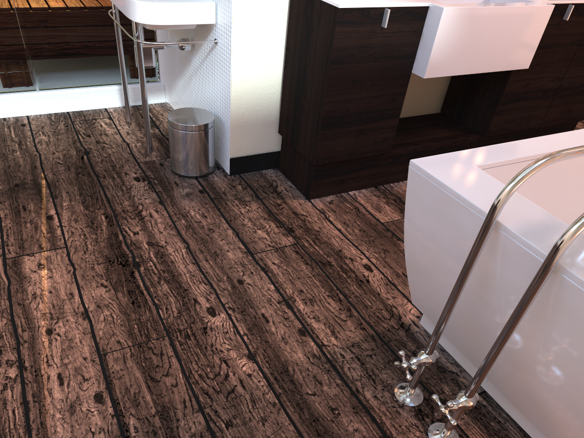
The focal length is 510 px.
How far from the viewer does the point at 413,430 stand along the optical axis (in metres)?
1.44

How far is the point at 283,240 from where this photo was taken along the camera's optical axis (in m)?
2.09

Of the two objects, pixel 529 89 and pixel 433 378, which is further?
pixel 529 89

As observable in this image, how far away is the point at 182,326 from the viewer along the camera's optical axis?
167 centimetres

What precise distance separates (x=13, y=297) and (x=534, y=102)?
2.57 metres

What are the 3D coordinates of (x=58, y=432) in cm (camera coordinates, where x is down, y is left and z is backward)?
(51, 62, -134)

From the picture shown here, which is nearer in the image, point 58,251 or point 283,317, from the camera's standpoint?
point 283,317

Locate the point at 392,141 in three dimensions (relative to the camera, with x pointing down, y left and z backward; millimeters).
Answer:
(-452, -464, -2342)

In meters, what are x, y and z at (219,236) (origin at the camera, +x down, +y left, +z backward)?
(-0.01, 0.30, -2.08)

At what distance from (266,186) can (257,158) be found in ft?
0.54

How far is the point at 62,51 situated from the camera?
2764 millimetres

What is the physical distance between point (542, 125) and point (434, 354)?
6.51 ft

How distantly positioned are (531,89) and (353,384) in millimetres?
1891

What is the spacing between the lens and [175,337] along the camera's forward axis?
162cm

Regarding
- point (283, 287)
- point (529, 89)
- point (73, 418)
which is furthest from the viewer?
point (529, 89)

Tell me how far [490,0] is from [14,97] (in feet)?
8.23

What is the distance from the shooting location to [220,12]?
6.93 feet

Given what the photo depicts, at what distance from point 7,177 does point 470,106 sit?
2317 mm

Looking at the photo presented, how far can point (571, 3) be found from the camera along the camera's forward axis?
2.32 m

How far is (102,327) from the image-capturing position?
1.63 metres

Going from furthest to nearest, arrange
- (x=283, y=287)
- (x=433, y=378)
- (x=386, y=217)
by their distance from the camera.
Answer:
1. (x=386, y=217)
2. (x=283, y=287)
3. (x=433, y=378)

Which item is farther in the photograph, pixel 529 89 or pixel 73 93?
pixel 73 93

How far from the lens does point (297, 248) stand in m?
2.05
